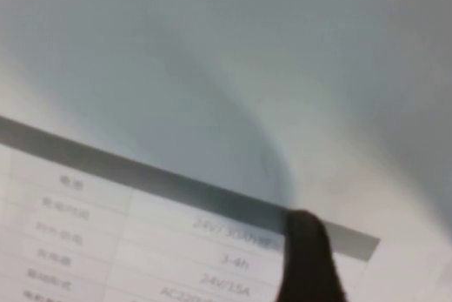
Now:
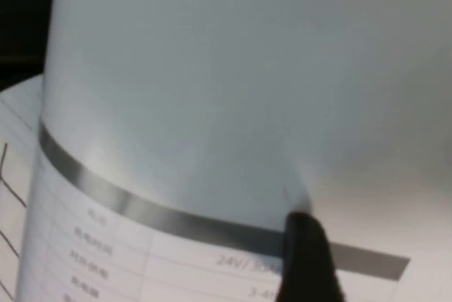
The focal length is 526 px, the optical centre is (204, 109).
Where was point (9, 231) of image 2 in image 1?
out of view
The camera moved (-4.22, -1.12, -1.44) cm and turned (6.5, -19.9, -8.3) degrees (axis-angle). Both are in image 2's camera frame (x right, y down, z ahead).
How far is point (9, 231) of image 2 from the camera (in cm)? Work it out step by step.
Same point in image 1: out of view, so can't triangulate
Depth by eye ≈ 35.6 cm
